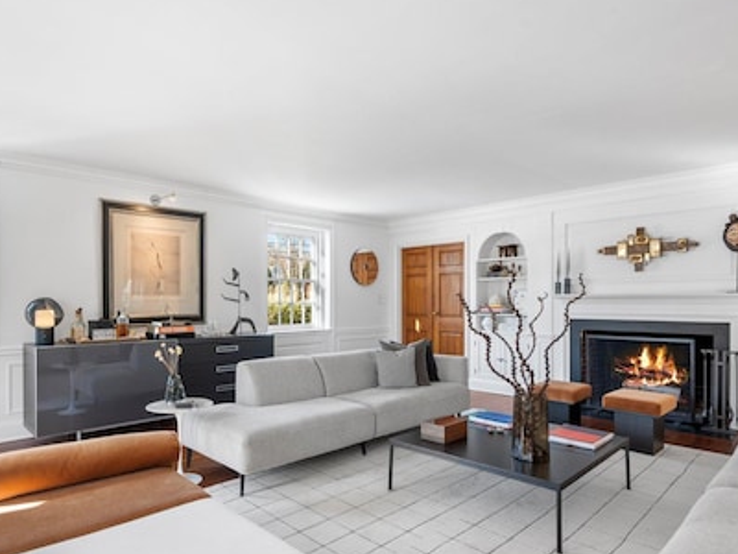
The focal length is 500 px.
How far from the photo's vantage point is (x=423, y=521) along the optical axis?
2.64 meters

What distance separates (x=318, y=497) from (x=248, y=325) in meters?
3.18

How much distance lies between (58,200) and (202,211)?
1.38m

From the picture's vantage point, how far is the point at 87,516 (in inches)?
70.7

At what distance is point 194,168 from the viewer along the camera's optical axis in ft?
15.6

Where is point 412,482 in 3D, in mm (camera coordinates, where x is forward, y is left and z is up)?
(3188, -282, -1345)

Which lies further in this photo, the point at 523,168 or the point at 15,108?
the point at 523,168

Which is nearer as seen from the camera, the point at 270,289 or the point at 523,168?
the point at 523,168

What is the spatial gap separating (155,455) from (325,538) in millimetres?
927

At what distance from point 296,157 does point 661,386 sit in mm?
4147

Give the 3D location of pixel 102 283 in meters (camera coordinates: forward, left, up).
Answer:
(4.76, 2.52, -0.07)

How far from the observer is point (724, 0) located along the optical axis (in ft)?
7.14

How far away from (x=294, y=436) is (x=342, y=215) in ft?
14.1

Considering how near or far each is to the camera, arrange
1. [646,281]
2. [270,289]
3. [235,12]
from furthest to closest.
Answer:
[270,289]
[646,281]
[235,12]

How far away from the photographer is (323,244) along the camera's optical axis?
7.00m

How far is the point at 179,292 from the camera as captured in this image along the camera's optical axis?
208 inches

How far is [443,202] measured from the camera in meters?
6.33

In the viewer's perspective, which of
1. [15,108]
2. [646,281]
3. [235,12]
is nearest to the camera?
[235,12]

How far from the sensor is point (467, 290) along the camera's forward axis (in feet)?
22.3

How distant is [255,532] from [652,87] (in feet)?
10.3

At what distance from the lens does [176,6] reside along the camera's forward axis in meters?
2.22

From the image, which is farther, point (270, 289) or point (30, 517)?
point (270, 289)

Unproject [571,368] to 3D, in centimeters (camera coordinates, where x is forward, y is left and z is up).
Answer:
(558, -227, -104)
